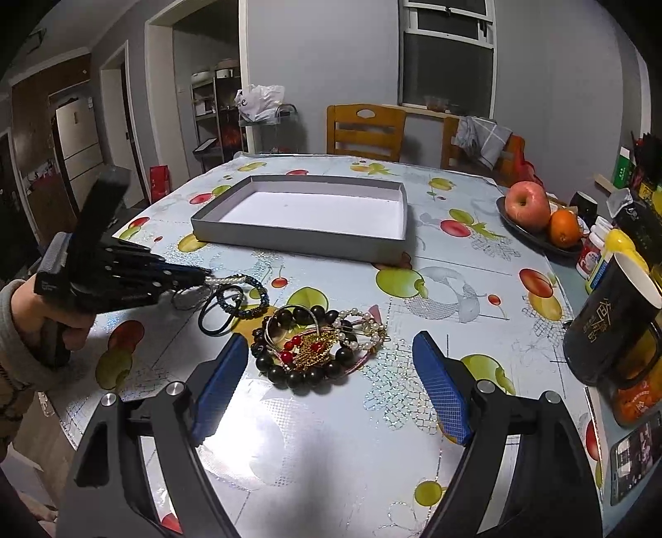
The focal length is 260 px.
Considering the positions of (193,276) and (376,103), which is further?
(376,103)

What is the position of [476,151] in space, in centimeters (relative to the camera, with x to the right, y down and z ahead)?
(68.7, -55.6, 94.2)

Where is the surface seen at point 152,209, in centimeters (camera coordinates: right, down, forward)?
(-40.3, -14.2, 46.8)

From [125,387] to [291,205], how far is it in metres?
0.36

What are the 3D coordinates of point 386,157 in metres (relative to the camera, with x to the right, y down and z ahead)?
(0.293, -0.570, 1.168)

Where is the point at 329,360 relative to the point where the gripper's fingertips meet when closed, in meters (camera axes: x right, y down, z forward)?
(0.000, 0.029, 0.050)

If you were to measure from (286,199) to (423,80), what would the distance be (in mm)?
1239

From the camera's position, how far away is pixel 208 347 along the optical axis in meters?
0.20

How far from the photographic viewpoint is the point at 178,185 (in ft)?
7.23

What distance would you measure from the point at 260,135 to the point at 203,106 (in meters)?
1.28

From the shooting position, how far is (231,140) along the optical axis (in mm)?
2286

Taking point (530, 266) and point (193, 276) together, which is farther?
point (530, 266)

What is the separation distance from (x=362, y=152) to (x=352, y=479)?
53.20 inches

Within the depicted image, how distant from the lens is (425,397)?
16.6cm

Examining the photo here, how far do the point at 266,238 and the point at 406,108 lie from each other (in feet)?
4.02

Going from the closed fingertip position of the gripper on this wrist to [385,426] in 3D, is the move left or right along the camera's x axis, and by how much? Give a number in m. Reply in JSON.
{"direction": "right", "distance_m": 0.039}

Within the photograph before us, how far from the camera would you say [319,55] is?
1.02 m

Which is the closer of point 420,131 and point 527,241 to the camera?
point 527,241

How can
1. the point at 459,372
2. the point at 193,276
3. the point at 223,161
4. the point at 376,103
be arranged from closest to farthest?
the point at 459,372
the point at 193,276
the point at 376,103
the point at 223,161

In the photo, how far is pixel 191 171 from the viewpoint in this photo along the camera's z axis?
231.8 centimetres

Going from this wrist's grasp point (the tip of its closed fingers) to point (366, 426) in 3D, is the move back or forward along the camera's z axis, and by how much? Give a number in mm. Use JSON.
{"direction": "forward", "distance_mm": 23}

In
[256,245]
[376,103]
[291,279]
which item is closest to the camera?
[291,279]

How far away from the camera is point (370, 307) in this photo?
24.3 centimetres

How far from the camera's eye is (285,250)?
315 millimetres

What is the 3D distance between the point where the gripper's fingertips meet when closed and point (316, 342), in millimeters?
63

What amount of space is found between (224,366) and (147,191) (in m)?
2.99

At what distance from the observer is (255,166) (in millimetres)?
639
